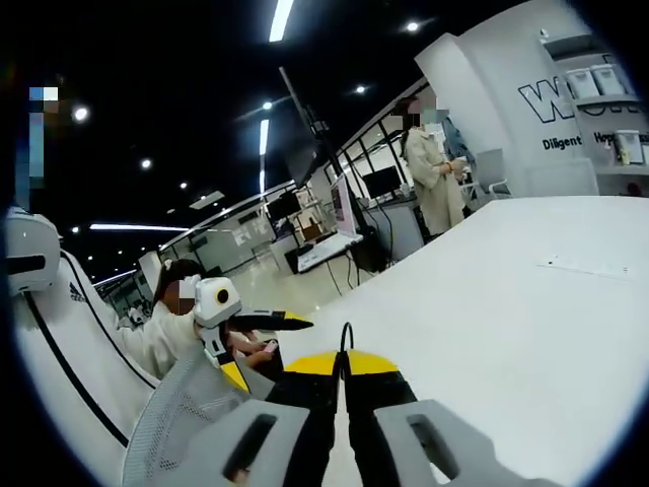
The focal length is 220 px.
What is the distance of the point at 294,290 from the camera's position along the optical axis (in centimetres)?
320.1

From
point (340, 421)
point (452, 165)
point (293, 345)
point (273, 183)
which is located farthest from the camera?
point (273, 183)

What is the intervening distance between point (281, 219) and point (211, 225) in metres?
2.22

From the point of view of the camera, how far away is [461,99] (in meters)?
1.63

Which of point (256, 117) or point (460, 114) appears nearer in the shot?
point (460, 114)

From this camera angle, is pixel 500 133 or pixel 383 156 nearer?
pixel 500 133

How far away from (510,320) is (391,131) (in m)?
4.49

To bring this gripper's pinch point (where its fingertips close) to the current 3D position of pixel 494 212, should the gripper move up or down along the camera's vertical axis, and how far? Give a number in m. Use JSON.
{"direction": "up", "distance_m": 0.224}

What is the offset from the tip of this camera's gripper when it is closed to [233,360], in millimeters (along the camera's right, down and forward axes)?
(-132, 80, 100)

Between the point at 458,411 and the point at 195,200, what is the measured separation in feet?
18.26

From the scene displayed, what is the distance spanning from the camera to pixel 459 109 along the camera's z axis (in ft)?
5.72

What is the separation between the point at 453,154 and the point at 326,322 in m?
2.36

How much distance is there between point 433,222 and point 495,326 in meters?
1.12

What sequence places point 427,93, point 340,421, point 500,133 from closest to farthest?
point 340,421 → point 500,133 → point 427,93

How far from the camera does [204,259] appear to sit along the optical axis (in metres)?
4.72

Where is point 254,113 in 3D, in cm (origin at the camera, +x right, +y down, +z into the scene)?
(-115.0, -195.0, 247.2)

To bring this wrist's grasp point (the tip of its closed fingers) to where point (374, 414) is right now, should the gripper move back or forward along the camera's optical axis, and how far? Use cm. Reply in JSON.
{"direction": "back", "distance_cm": 7.6}

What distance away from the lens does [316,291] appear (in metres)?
2.87

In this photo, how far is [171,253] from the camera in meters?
4.53

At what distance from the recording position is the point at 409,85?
2.68 m

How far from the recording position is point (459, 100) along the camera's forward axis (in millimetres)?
1667

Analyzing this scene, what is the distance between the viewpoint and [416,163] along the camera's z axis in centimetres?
113.7

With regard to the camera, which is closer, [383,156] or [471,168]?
[471,168]

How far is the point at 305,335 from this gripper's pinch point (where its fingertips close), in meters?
0.43

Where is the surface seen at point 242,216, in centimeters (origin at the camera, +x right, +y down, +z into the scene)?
(-229.4, -82.2, 501.0)

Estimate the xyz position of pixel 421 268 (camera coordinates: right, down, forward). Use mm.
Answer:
(262, 57, 610)

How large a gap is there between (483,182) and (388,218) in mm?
1225
